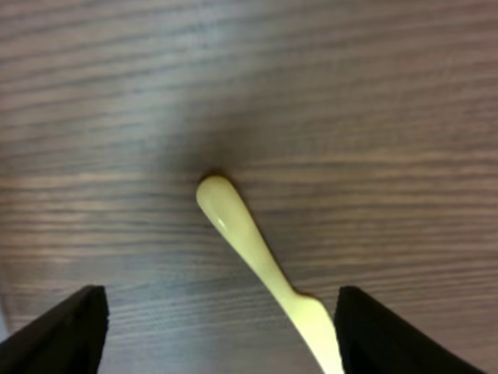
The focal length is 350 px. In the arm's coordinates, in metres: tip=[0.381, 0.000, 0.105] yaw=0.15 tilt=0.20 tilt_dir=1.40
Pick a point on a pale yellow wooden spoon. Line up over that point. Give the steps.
Pale yellow wooden spoon: pixel (220, 200)
Where the gripper would land: (203, 189)
Gap right in the picture ~ 0.009 m
Gap up in the picture ~ -0.006 m
Picture right, in the arm's axes = (cos(yaw), sin(yaw)) = (cos(0.15), sin(0.15)) = (0.989, 0.149)
Picture up, in the arm's axes = (-sin(yaw), cos(yaw)) = (-0.149, 0.989)
Move = gap right * picture right + gap up * picture up = 0.009 * (0.989, 0.149) + (-0.006) * (-0.149, 0.989) = (0.010, -0.005) m
Goal = tip + move = (0.381, 0.000) + (0.010, -0.005) = (0.391, -0.005) m
Length of the move = sqrt(0.010**2 + (-0.005)**2) = 0.011 m
Already lined up (within 0.02 m)? 0.011 < 0.02, so yes
